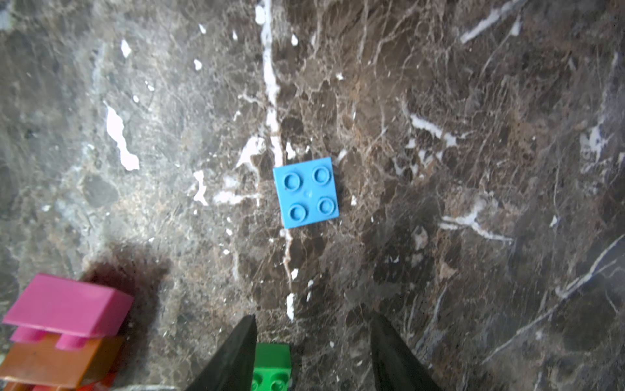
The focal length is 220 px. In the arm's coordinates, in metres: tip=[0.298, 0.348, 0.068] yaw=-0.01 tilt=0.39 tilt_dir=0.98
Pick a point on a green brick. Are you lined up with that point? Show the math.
Green brick: pixel (272, 361)
Spot straight below the gripper: (293, 270)
Error right in the picture ≈ -0.015 m
Error up in the picture ≈ -0.050 m
Picture right, in the arm's axes = (cos(yaw), sin(yaw)) = (cos(-0.01), sin(-0.01)) = (1.000, -0.010)
Picture up, in the arm's axes = (-sin(yaw), cos(yaw)) = (0.010, 1.000)
Move = error right * picture right + error up * picture up = -0.015 * (1.000, -0.010) + (-0.050) * (0.010, 1.000) = (-0.015, -0.050) m
Goal = tip + move = (0.298, 0.348) + (-0.015, -0.050) = (0.283, 0.298) m
Length of the move = sqrt((-0.015)^2 + (-0.050)^2) = 0.052 m
Lined up (within 0.02 m)? 0.052 >= 0.02, so no
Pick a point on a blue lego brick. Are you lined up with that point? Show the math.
Blue lego brick: pixel (304, 181)
Spot straight below the gripper: (293, 270)
Error right in the picture ≈ 0.002 m
Error up in the picture ≈ 0.056 m
Picture right, in the arm's axes = (cos(yaw), sin(yaw)) = (cos(-0.01), sin(-0.01)) = (1.000, -0.010)
Picture up, in the arm's axes = (-sin(yaw), cos(yaw)) = (0.010, 1.000)
Move = error right * picture right + error up * picture up = 0.002 * (1.000, -0.010) + 0.056 * (0.010, 1.000) = (0.003, 0.056) m
Goal = tip + move = (0.298, 0.348) + (0.003, 0.056) = (0.301, 0.404) m
Length of the move = sqrt(0.003^2 + 0.056^2) = 0.056 m
Lined up (within 0.02 m)? 0.056 >= 0.02, so no
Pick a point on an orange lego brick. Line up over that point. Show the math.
Orange lego brick: pixel (72, 363)
Spot straight below the gripper: (293, 270)
Error right in the picture ≈ -0.106 m
Error up in the picture ≈ -0.020 m
Picture right, in the arm's axes = (cos(yaw), sin(yaw)) = (cos(-0.01), sin(-0.01)) = (1.000, -0.010)
Picture up, in the arm's axes = (-sin(yaw), cos(yaw)) = (0.010, 1.000)
Move = error right * picture right + error up * picture up = -0.106 * (1.000, -0.010) + (-0.020) * (0.010, 1.000) = (-0.106, -0.019) m
Goal = tip + move = (0.298, 0.348) + (-0.106, -0.019) = (0.192, 0.329) m
Length of the move = sqrt((-0.106)^2 + (-0.019)^2) = 0.108 m
Lined up already (within 0.02 m)? 0.108 >= 0.02, so no
